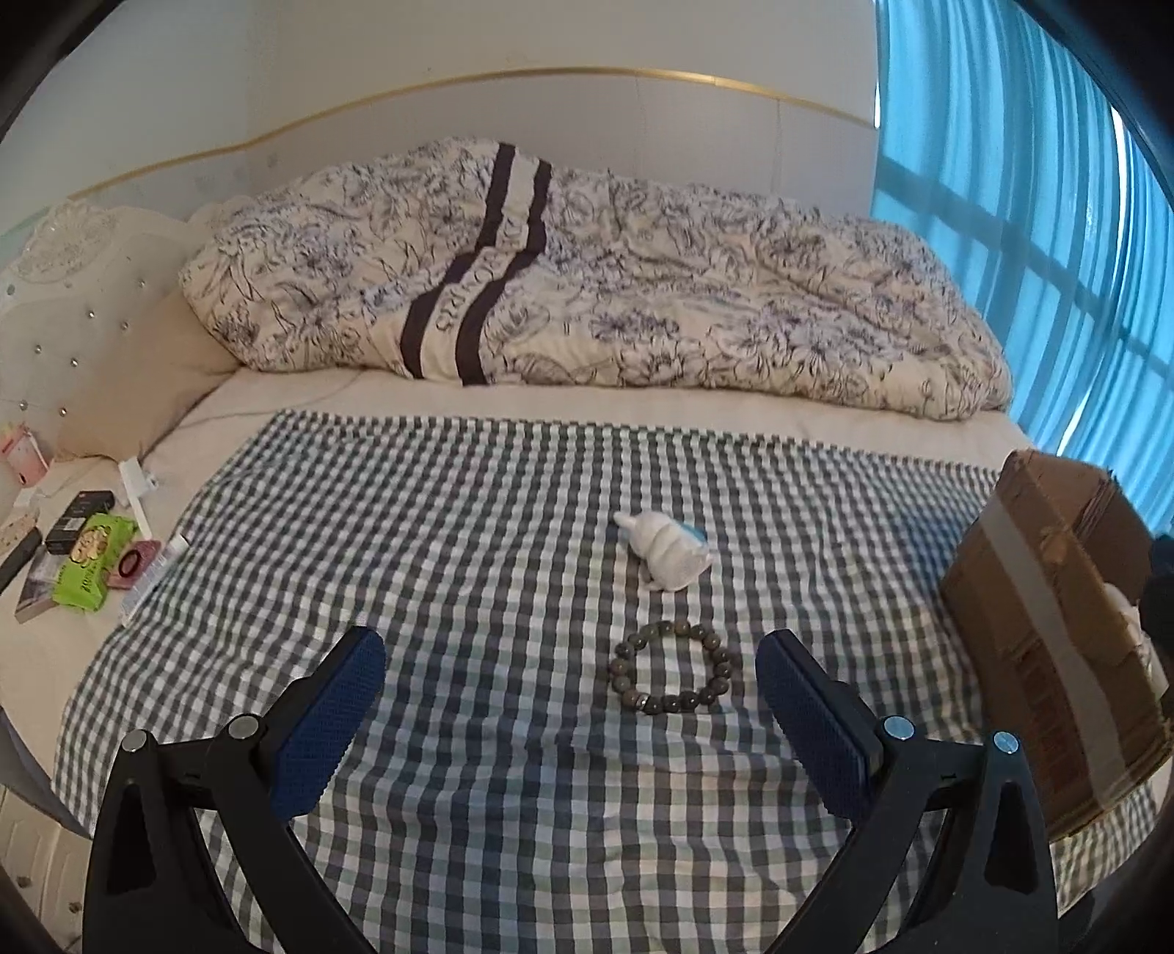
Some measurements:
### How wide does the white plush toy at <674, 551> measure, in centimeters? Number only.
4.2

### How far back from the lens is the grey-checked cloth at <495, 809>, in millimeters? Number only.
205

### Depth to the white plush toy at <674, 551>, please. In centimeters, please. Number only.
30.4

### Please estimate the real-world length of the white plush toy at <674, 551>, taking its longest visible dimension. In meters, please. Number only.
0.061

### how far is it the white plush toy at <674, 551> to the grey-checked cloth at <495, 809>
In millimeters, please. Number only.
202

